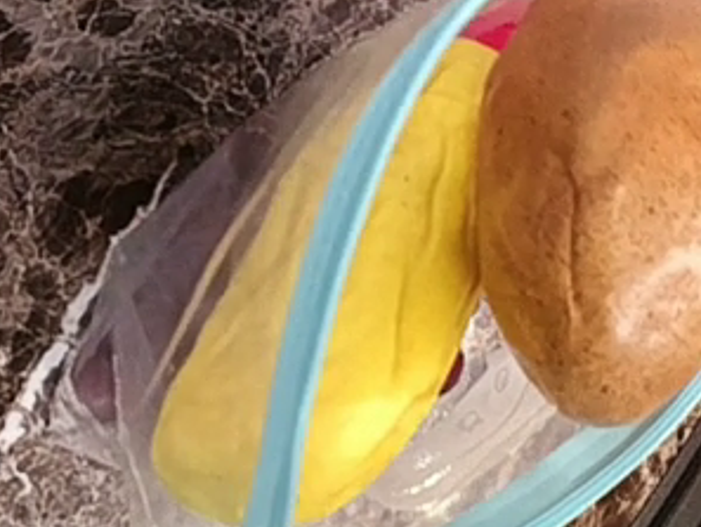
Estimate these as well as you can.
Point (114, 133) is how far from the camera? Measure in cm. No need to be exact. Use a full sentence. Looking through the camera, point (114, 133) is about 25cm away.
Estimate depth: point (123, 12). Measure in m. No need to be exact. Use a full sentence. Relative to the camera, point (123, 12) sits at a depth of 0.26m.
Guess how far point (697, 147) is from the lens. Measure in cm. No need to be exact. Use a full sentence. Seen from the camera, point (697, 147) lies at a depth of 12cm.
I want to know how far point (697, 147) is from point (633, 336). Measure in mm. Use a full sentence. Measured point to point, point (697, 147) and point (633, 336) are 30mm apart.
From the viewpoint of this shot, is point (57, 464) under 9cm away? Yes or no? no
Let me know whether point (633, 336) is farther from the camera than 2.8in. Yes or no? yes
